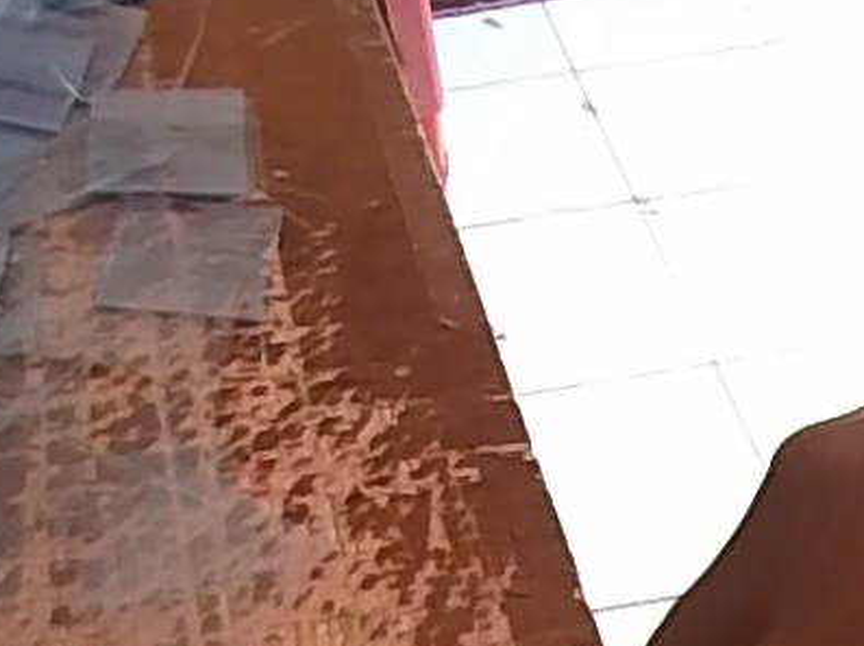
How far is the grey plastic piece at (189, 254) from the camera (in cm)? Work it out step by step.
Edges: (103, 262), (271, 261)
Physical span ≈ 4.7 cm
Span in the image = √((271 - 103)² + (262 - 261)²) = 168 px
Focal length ≈ 1260 px
Depth = focal length · physical span / span in the image = 1260 · 4.7 / 168 = 35.2 cm
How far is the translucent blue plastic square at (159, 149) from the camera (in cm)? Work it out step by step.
Edges: (86, 142), (252, 142)
Physical span ≈ 5.0 cm
Span in the image = 252 - 86 = 166 px
Depth = focal length · physical span / span in the image = 1260 · 5.0 / 166 = 38.0 cm
